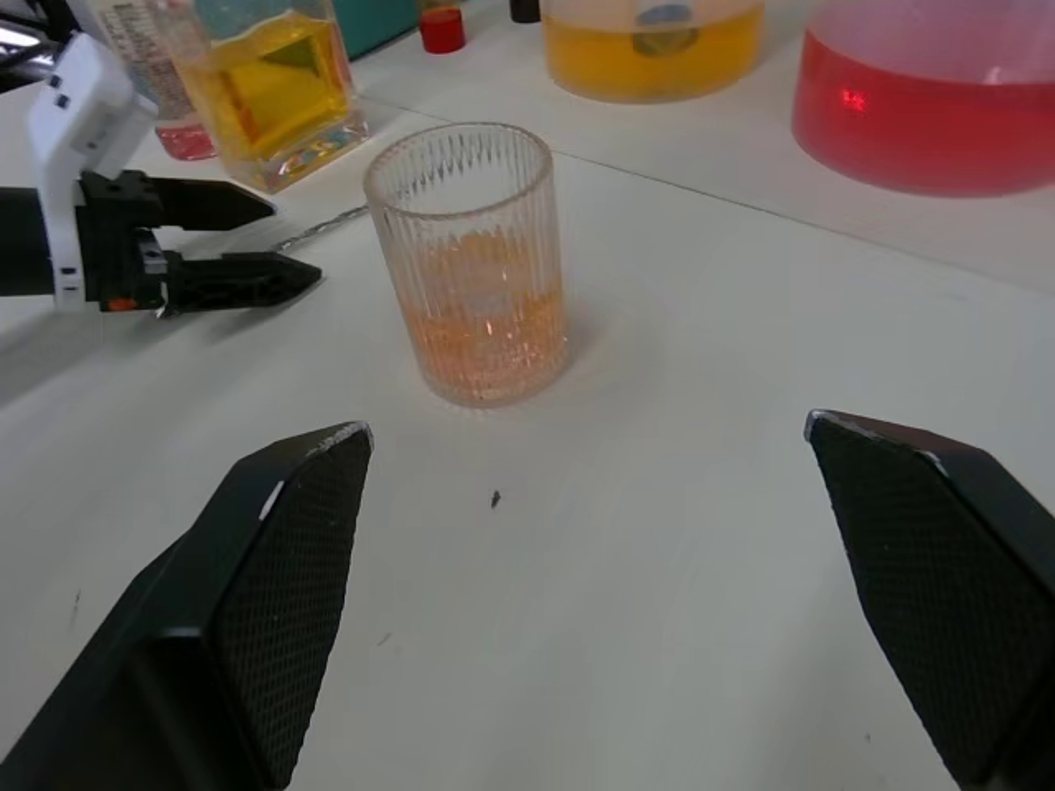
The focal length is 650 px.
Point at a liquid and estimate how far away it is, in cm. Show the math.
Position in the image: (689, 61)
Endpoints: (547, 60), (755, 52)
Span in pixels = sqrt((755 - 547)^2 + (60 - 52)^2) = 208 px
Actual span ≈ 15.1 cm
Depth = focal length * actual span / span in pixels = 650 * 15.1 / 208 = 47.2 cm
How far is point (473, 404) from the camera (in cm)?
27.4
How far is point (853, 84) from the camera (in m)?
0.341
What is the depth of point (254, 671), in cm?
6.3
